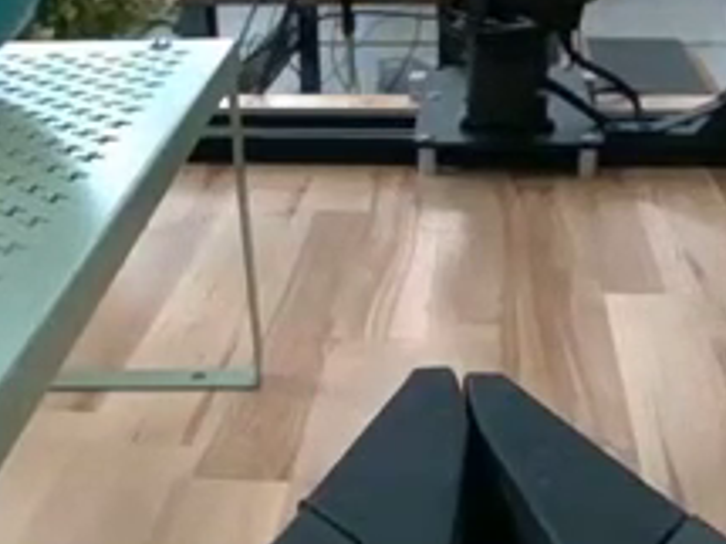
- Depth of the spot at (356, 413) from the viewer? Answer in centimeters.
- 46.7 cm
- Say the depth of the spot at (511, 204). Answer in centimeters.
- 70.3 cm
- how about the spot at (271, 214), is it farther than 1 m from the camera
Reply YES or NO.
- NO
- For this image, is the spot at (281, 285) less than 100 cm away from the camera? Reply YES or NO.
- YES
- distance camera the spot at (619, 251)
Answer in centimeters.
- 62.7 cm
